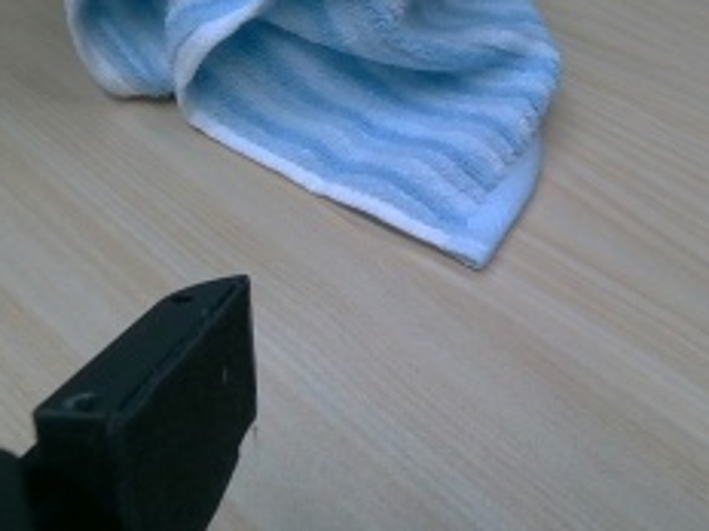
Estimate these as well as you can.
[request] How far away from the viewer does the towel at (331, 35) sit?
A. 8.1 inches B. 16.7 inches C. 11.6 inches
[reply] A
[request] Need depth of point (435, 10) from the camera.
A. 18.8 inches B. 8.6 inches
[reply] B
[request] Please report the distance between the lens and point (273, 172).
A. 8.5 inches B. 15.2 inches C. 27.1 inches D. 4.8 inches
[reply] A
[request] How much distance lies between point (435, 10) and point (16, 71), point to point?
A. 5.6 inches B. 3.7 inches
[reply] A
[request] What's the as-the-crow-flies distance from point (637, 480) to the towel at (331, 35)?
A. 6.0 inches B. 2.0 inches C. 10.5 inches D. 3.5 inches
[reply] A
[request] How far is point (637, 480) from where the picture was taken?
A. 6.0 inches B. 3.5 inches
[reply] A
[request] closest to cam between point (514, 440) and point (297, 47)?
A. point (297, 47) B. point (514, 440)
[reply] B
